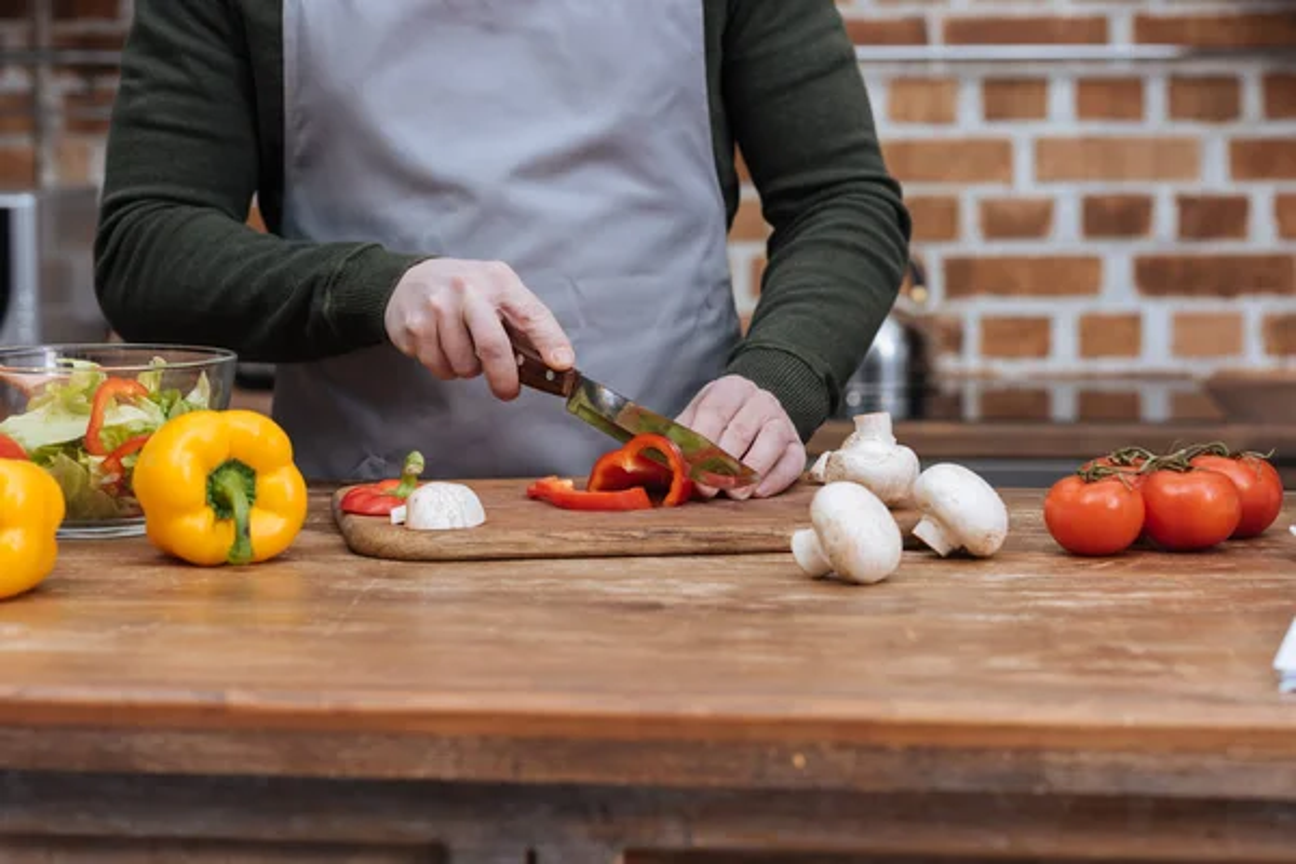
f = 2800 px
### Say which is more distant from the camera: the kitchen knife or the white mushroom at pixel (849, 536).
[a] the kitchen knife
[b] the white mushroom
a

### Say which is more distant from the camera: the point at (605, 698) or the point at (184, 469).
[a] the point at (184, 469)
[b] the point at (605, 698)
a

### Say which is more distant from the camera: the point at (856, 163) or the yellow bell pepper at pixel (221, 489).
[a] the point at (856, 163)
[b] the yellow bell pepper at pixel (221, 489)
a

